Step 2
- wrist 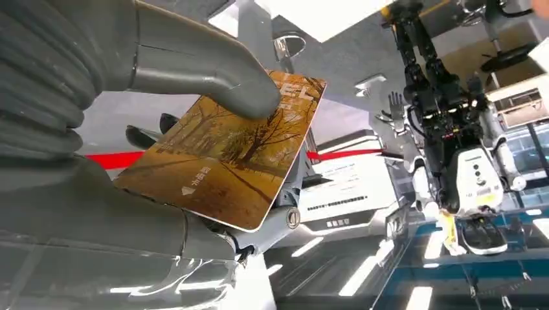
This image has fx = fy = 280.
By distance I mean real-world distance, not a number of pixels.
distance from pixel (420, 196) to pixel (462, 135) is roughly 48 centimetres
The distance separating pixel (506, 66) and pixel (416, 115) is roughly 93 centimetres.
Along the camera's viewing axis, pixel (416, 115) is 189 centimetres out.
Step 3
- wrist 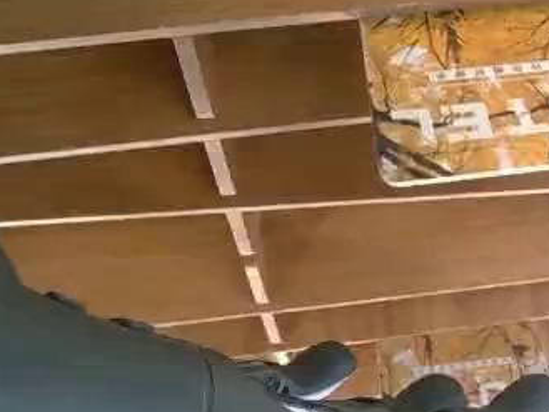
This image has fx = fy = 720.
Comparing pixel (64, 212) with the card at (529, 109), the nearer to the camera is the card at (529, 109).
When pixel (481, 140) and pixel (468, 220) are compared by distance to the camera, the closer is pixel (481, 140).
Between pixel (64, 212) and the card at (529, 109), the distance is 11 centimetres.
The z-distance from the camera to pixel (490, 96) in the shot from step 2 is 197 centimetres.
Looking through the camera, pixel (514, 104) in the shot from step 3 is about 12 centimetres away.
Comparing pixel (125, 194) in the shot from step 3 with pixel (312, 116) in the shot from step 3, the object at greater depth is pixel (125, 194) in the shot from step 3.
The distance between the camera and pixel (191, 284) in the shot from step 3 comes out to 22 centimetres.
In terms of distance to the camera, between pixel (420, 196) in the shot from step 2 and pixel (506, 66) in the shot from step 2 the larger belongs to pixel (506, 66) in the shot from step 2.
